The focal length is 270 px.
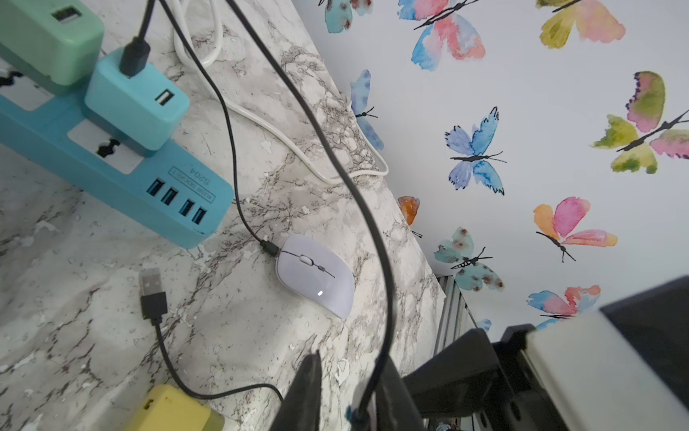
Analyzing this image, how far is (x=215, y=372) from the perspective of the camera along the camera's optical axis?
205mm

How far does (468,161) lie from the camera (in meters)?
0.501

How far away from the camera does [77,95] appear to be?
6.37 inches

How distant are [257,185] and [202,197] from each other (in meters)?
0.085

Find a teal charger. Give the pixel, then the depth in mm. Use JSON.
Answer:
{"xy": [137, 105], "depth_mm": 148}

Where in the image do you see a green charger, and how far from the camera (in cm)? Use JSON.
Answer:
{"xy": [32, 25], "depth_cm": 12.4}

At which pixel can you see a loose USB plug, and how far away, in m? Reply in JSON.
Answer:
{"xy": [151, 294], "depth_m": 0.185}

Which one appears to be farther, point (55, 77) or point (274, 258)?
point (274, 258)

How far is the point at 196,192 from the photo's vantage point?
7.82 inches

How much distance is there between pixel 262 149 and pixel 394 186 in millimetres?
349

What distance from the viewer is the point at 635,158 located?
39.7 cm

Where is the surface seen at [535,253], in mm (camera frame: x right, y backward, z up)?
(365, -523, -67)

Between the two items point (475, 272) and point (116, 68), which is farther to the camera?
point (475, 272)

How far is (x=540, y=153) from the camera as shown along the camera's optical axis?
447 mm

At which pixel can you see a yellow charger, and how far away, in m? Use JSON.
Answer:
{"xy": [167, 421], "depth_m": 0.157}

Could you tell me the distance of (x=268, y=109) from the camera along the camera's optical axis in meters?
0.327

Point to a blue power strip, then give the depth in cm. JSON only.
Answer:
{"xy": [78, 143], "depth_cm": 15.8}

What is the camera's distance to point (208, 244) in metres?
0.227

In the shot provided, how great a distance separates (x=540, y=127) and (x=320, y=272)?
0.413m

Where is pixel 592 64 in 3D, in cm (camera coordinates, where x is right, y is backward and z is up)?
(34.4, -37.4, 19.7)

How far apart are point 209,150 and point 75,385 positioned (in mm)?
177

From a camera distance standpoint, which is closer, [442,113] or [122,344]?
[122,344]
